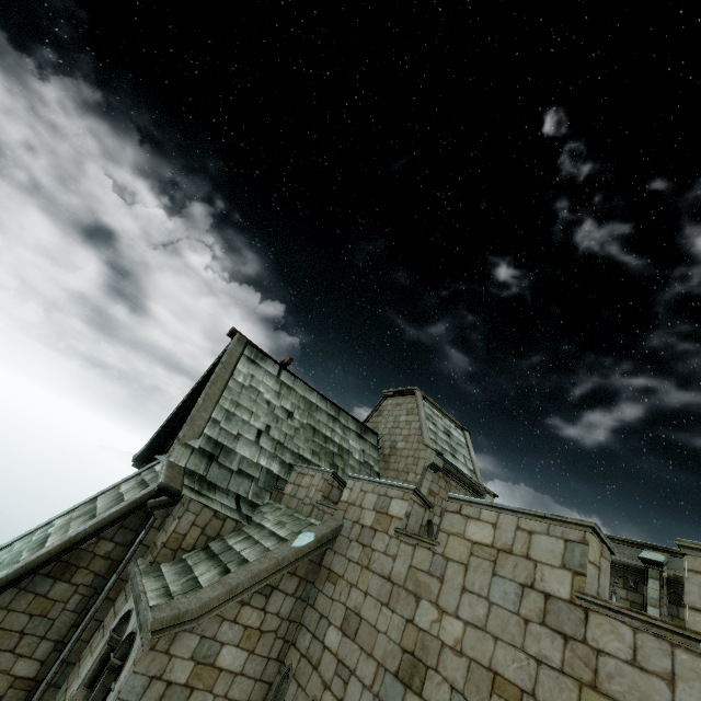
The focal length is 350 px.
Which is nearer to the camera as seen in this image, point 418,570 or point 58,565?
point 418,570

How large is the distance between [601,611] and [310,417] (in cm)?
1201

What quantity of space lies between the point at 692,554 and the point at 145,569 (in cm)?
994

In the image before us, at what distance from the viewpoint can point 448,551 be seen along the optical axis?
5773 millimetres

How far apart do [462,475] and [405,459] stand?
8.37ft

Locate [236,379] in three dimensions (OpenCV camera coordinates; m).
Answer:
(-4.34, 1.10, 13.28)

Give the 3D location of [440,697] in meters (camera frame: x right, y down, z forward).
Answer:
(1.19, 4.58, 4.63)

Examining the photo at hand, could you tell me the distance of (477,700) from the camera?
4.33 metres

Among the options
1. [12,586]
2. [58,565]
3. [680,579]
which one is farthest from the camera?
[680,579]

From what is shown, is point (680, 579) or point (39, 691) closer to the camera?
point (39, 691)

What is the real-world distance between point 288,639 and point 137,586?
10.8ft

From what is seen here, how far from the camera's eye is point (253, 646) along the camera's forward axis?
673cm

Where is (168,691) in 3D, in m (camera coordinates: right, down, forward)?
(-3.06, 5.73, 5.88)

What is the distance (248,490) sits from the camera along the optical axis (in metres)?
10.9

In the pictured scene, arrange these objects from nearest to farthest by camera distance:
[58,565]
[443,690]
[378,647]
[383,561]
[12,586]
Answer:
[443,690] → [378,647] → [383,561] → [12,586] → [58,565]

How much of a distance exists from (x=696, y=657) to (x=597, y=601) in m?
0.84

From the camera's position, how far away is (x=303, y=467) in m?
11.0

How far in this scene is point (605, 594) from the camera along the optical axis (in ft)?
14.4

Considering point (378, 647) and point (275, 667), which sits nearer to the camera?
point (378, 647)

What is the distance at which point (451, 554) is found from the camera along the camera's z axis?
18.7 feet

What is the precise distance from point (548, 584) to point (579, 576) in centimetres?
41

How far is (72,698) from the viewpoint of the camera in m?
6.83

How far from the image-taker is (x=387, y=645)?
5582 millimetres
